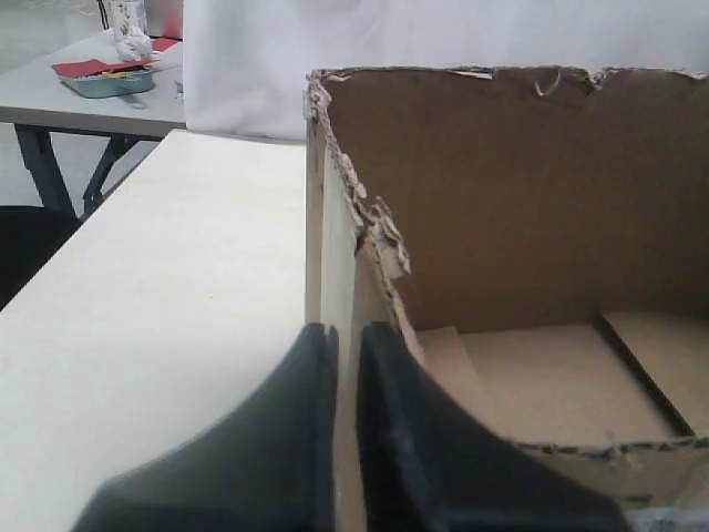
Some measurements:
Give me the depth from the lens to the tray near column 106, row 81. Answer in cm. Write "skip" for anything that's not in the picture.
About 81.9 centimetres

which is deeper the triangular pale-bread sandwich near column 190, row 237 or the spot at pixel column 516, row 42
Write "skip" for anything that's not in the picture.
skip

